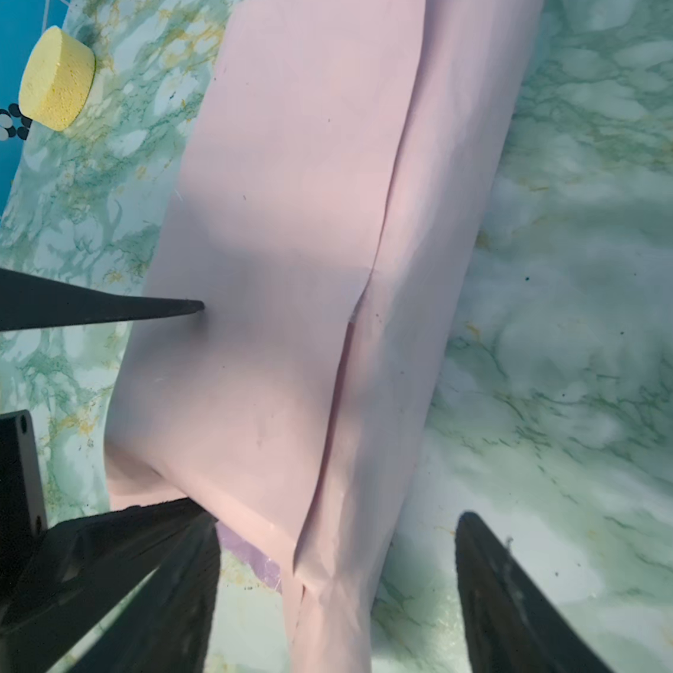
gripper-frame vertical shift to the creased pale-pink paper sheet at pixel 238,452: 2.1 cm down
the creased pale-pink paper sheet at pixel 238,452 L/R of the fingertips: left
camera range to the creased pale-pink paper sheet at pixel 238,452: 14.3 cm
